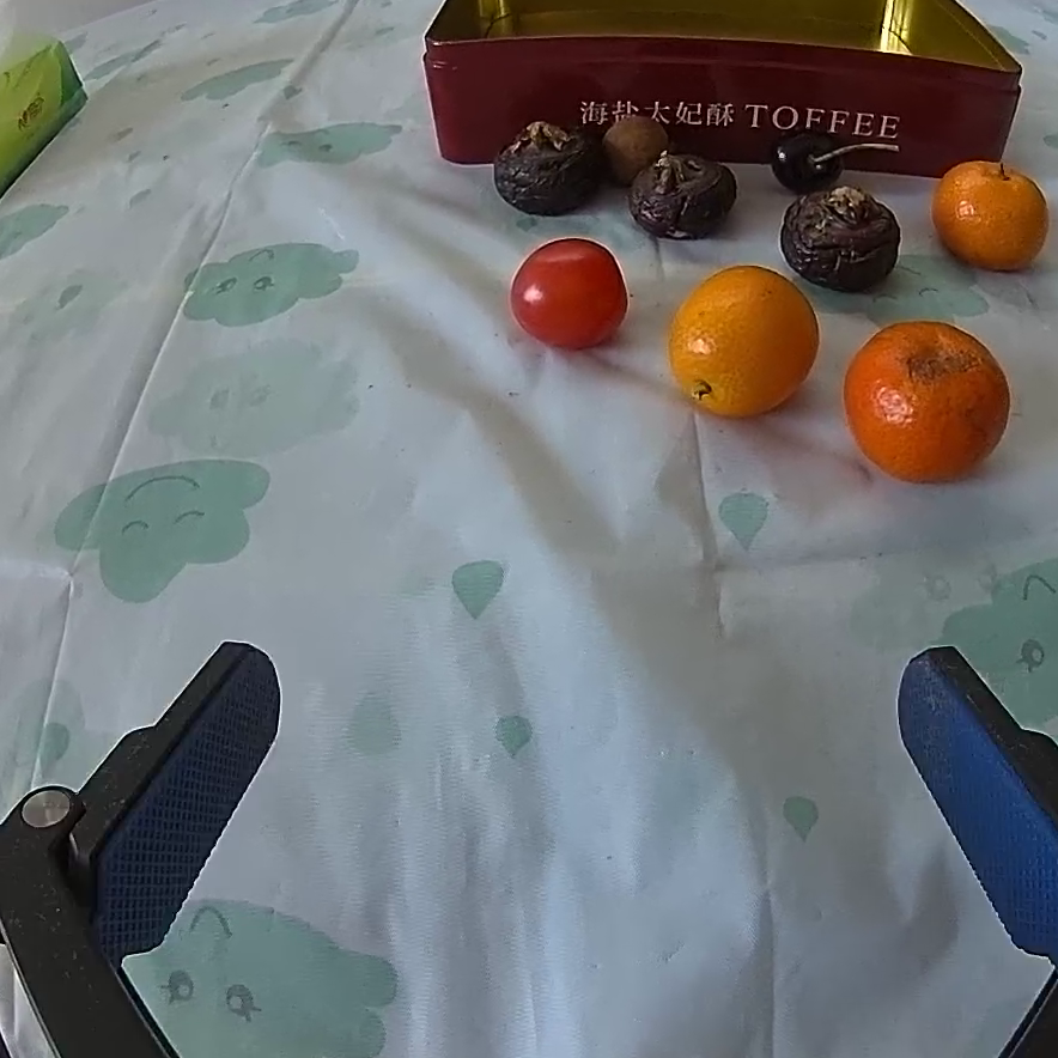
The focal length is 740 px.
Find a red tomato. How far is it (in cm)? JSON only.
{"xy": [567, 293], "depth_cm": 19.0}
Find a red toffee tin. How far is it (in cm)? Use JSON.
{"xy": [723, 102], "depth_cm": 24.3}
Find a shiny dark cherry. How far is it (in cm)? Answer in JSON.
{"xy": [807, 163], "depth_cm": 23.8}
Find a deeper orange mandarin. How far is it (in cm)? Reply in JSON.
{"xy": [926, 400], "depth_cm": 15.5}
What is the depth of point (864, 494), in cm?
17.3
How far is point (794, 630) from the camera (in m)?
0.15
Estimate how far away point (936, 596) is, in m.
0.15
